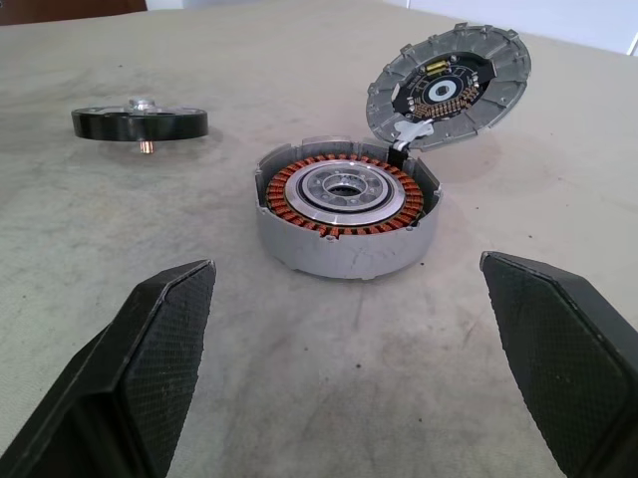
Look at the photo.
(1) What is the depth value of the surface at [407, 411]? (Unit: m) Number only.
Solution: 0.126
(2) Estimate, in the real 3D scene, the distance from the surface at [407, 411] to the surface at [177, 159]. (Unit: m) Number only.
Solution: 0.203
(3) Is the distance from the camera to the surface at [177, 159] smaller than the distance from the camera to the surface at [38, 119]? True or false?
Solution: true
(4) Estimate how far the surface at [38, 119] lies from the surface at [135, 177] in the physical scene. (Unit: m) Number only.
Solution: 0.142
